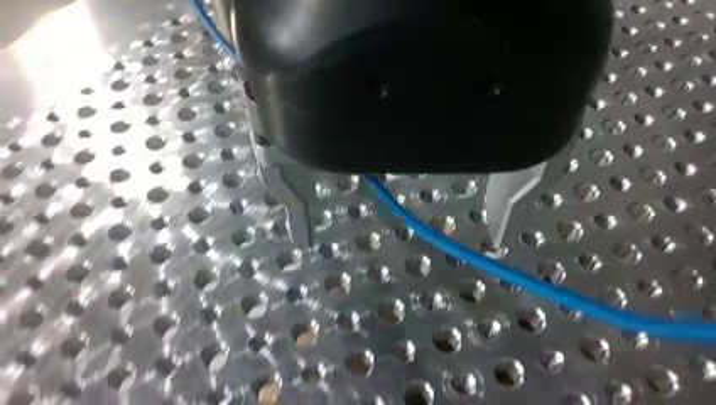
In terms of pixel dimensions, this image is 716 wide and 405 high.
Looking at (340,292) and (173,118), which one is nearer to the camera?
(340,292)

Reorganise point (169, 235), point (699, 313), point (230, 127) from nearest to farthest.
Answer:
point (699, 313), point (169, 235), point (230, 127)

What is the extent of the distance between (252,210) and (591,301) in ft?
0.399

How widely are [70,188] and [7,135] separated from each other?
0.047 meters

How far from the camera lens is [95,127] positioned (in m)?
0.220

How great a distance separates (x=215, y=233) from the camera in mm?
187

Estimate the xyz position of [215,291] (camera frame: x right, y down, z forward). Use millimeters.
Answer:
(-50, 25, 173)

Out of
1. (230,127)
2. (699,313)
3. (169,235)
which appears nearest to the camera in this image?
(699,313)

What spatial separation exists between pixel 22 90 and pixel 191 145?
0.092 m

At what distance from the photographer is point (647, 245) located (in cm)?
18.0

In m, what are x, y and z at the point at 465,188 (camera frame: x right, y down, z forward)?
(0.039, -0.012, 0.196)

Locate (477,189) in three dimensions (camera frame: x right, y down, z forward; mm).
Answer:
(43, -11, 195)

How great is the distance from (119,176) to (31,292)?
5.4cm

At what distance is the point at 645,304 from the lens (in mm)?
167

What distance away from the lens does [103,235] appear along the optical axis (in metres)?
0.188

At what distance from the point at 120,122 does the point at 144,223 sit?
5.8 centimetres

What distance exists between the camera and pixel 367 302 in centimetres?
16.9

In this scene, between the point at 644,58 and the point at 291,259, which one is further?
the point at 644,58

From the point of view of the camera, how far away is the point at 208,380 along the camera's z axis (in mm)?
156

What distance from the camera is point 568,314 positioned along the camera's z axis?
0.167 m

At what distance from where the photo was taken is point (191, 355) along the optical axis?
16.1 centimetres

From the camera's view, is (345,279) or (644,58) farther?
(644,58)

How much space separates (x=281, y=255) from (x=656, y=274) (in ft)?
0.419
